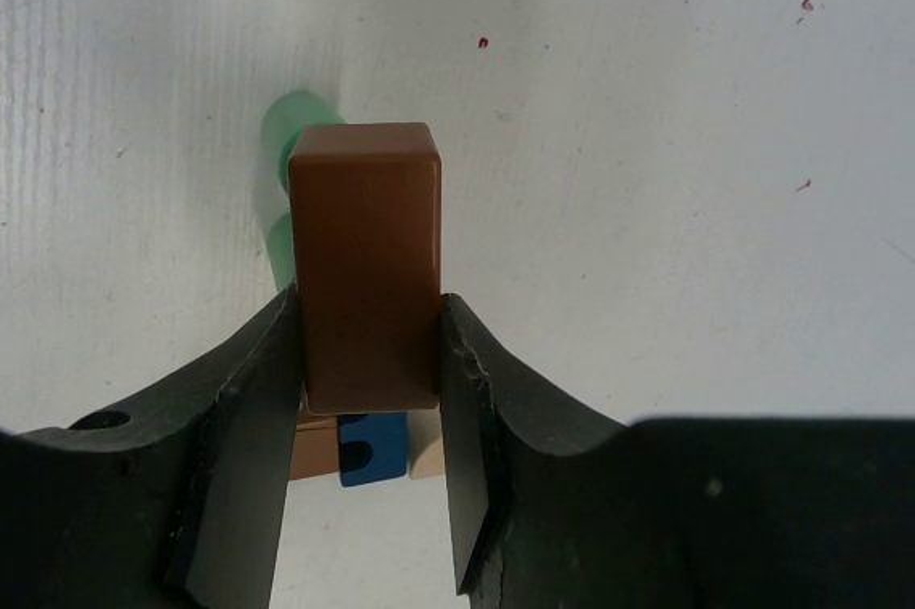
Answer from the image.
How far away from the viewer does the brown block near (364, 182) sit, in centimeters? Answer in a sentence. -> The camera sees the brown block near (364, 182) at a depth of 12.0 centimeters.
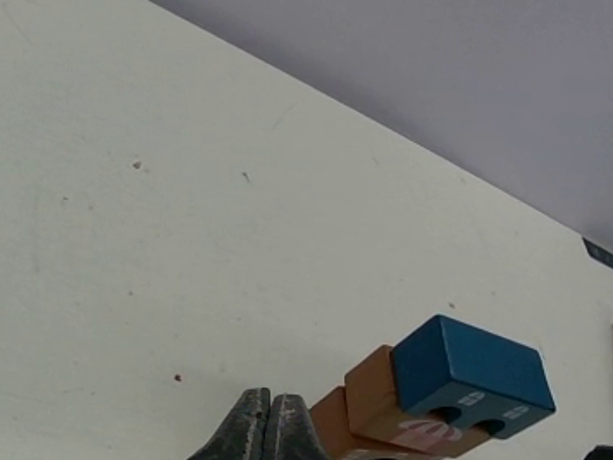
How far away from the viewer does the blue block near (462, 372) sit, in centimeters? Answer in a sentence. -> The camera sees the blue block near (462, 372) at a depth of 24.7 centimeters.
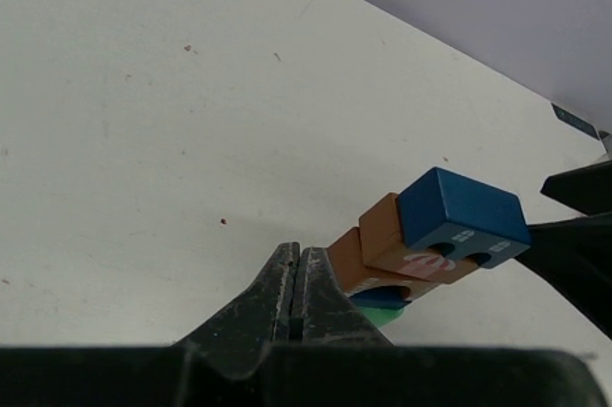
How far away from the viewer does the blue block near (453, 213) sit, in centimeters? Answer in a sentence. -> The camera sees the blue block near (453, 213) at a depth of 23.9 centimeters.
